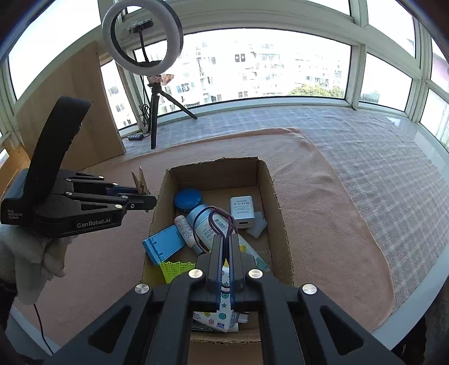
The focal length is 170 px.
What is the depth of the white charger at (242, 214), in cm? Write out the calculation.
Actual size ≈ 5.2 cm
Edges: (241, 196), (243, 229)
Apparent size = √((243 − 241)² + (229 − 196)²) = 33 px
Depth = focal length × actual size ÷ apparent size = 170 × 5.2 ÷ 33 = 26.8 cm
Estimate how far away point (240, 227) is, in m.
0.258
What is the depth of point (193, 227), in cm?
25.5
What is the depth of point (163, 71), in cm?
33.1
